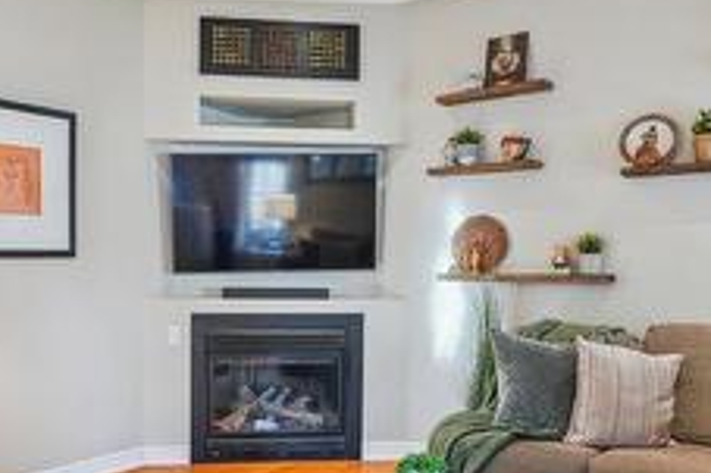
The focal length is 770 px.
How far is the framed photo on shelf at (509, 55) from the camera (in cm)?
439.1
